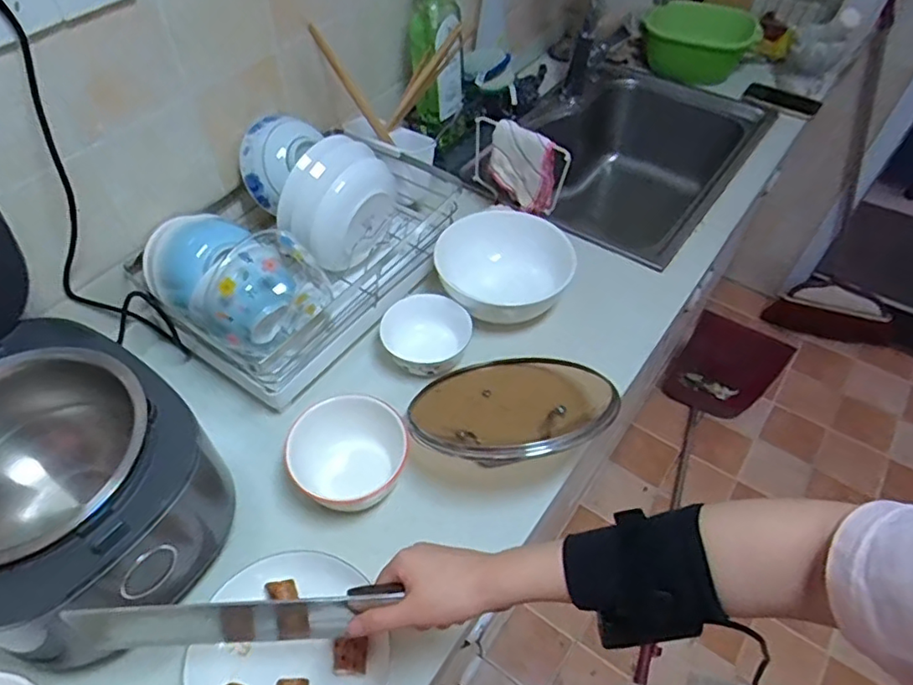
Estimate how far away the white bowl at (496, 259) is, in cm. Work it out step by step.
Opposite edges: (433, 264), (576, 264)
Physical span: about 20.8 cm
Span in pixels = 576 - 433 = 143 px
Focal length: about 590 px
Depth = focal length * physical span / span in pixels = 590 * 20.8 / 143 = 85.8 cm
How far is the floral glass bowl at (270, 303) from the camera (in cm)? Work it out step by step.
Opposite edges: (208, 337), (308, 253)
Physical span: about 16.2 cm
Span in pixels = sqrt((308 - 208)^2 + (337 - 253)^2) = 131 px
Depth = focal length * physical span / span in pixels = 590 * 16.2 / 131 = 73.0 cm
